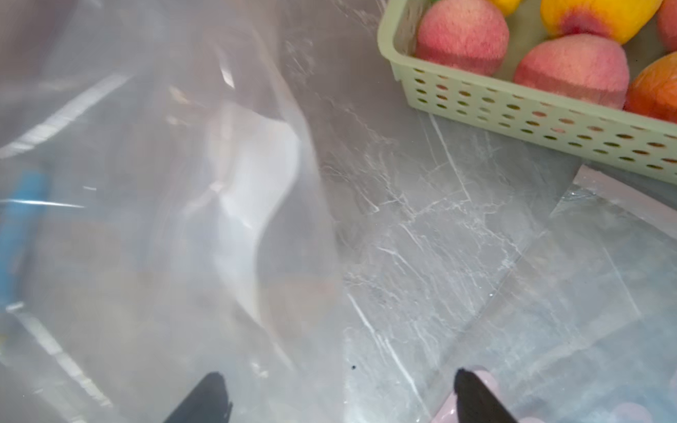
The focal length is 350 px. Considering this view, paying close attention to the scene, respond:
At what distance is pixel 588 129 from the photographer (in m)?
0.199

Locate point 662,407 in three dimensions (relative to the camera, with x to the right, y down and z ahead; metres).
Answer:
(0.195, 0.110, 0.213)

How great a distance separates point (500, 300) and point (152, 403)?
0.960 feet

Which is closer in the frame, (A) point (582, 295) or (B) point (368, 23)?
(A) point (582, 295)

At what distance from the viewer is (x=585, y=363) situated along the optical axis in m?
0.226

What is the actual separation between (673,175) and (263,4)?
0.352 m

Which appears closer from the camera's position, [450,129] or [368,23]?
[450,129]

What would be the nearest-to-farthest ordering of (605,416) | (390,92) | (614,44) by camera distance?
(614,44), (605,416), (390,92)

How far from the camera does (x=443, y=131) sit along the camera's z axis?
0.272 m

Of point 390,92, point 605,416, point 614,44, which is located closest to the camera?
point 614,44

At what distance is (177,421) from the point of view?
3.04 inches

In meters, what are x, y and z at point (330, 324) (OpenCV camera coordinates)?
(-0.006, 0.082, 0.274)

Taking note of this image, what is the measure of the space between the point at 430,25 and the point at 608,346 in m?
0.225

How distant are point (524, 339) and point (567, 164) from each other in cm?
11.8

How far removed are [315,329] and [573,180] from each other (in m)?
0.215

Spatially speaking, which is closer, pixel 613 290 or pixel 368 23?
pixel 613 290

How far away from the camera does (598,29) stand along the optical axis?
21.3 centimetres

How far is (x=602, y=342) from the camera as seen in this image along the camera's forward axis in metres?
0.225

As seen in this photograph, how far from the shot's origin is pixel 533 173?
25.0cm

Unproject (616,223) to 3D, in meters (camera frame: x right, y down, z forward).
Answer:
(0.186, 0.007, 0.230)

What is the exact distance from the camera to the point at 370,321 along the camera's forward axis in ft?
0.875

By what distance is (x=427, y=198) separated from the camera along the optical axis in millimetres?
268

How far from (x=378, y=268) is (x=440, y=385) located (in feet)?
0.285
